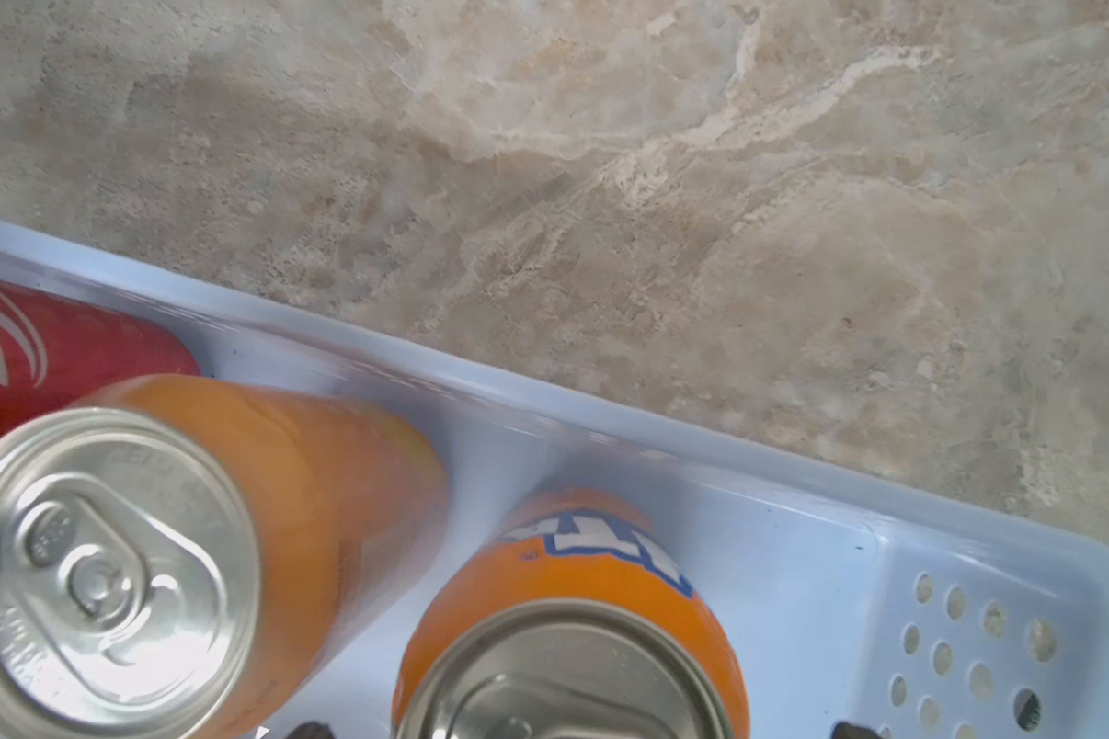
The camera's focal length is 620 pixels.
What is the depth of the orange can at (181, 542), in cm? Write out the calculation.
Physical size ≈ 6.0 cm
Opposite edges: (109, 386), (263, 720)
Apparent size = √((263 - 109)² + (720 - 386)²) = 368 px
Depth = focal length · physical size / apparent size = 620 · 6.0 / 368 = 10.1 cm
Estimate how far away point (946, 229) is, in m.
0.214
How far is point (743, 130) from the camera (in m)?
0.218
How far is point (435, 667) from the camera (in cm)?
9.9
